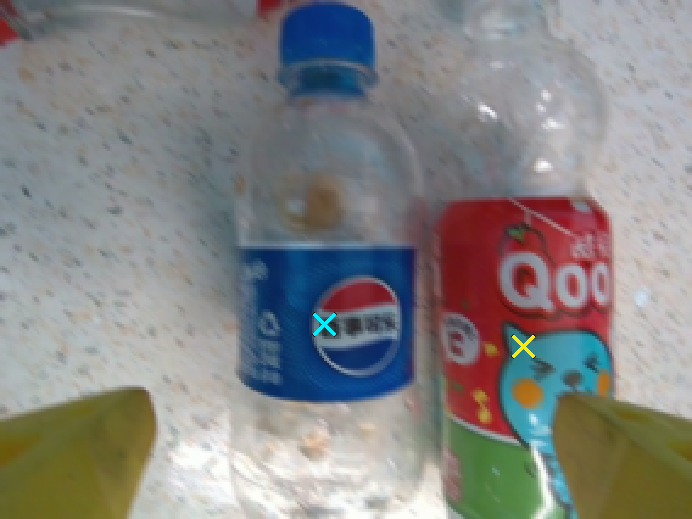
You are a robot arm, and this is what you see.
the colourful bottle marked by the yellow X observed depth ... 129 millimetres
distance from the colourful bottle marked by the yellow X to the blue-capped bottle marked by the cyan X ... 64 millimetres
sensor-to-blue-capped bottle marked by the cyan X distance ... 111 millimetres
